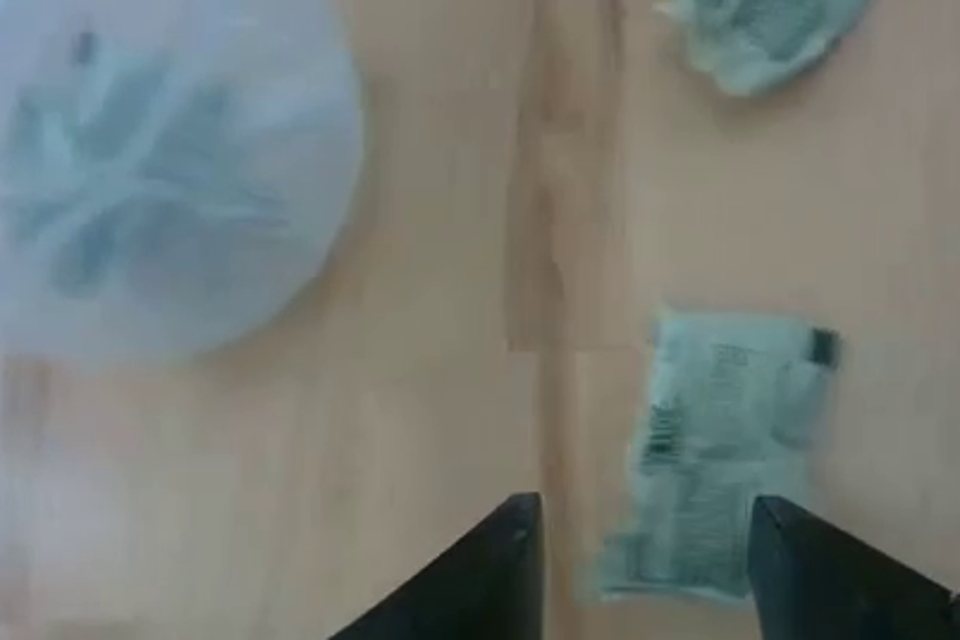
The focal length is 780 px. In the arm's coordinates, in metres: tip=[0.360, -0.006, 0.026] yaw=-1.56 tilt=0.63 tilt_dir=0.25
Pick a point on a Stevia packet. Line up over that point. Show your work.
Stevia packet: at (712, 454)
Spot straight below the gripper: (654, 532)
Offset right in the picture ≈ 0.009 m
Offset up in the picture ≈ 0.013 m
Picture right, in the arm's axes = (cos(yaw), sin(yaw)) = (cos(-1.56), sin(-1.56)) = (0.011, -1.000)
Picture up, in the arm's axes = (-sin(yaw), cos(yaw)) = (1.000, 0.011)
Move = offset right × picture right + offset up × picture up = 0.009 × (0.011, -1.000) + 0.013 × (1.000, 0.011) = (0.013, -0.009) m
Target = tip + move = (0.360, -0.006) + (0.013, -0.009) = (0.373, -0.015) m
Distance to move = √(0.013² + (-0.009)²) = 0.016 m
Lined up before the move (within 0.02 m)? 0.016 < 0.02, so yes
